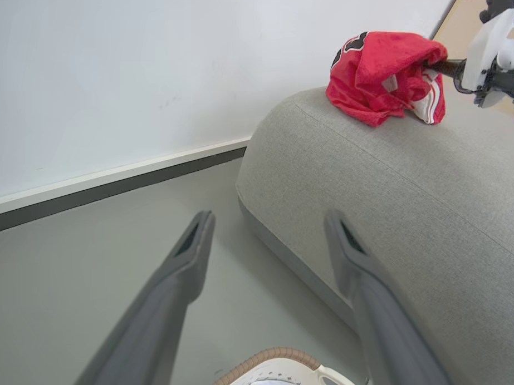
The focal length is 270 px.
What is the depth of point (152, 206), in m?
0.611
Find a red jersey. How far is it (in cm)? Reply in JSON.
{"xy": [379, 73], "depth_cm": 36.4}
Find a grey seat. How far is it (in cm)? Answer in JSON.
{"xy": [435, 206], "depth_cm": 34.1}
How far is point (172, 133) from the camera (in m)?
0.606
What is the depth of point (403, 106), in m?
0.402
